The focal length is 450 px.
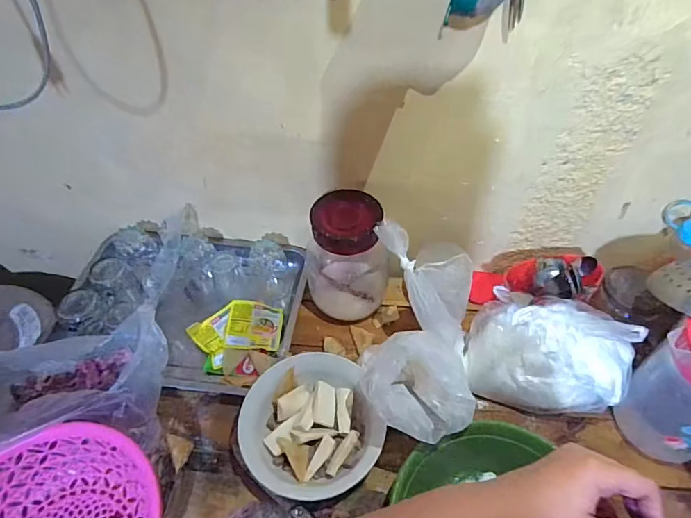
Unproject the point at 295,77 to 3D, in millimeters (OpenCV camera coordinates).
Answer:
(-65, -238, 593)

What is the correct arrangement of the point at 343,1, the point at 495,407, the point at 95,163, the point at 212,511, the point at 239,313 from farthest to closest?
the point at 95,163 > the point at 239,313 > the point at 495,407 > the point at 212,511 > the point at 343,1

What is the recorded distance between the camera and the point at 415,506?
32.6 cm

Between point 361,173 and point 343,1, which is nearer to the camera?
point 343,1

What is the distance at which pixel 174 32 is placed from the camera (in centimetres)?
56.1

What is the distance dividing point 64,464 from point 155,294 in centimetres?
25.4

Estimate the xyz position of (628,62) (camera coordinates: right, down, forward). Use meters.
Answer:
(0.325, -0.226, 0.515)

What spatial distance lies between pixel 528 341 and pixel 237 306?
1.472ft

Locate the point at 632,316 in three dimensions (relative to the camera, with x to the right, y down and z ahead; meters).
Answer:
(0.417, 0.083, 0.656)

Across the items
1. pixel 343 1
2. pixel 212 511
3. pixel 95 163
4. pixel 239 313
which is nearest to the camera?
pixel 343 1

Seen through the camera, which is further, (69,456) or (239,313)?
(239,313)

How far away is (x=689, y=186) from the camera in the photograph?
63.6cm

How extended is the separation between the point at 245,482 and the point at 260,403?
0.329 feet

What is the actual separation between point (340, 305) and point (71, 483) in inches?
17.38

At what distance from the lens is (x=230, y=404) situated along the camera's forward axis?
26.12 inches

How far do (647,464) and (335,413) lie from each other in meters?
0.42

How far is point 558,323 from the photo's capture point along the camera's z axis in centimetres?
58.7

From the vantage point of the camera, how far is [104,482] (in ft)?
1.96

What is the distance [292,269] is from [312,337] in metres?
0.13

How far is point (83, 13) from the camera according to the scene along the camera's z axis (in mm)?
555

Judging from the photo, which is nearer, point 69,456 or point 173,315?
point 69,456

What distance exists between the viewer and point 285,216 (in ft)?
2.65

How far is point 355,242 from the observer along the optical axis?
2.048 ft
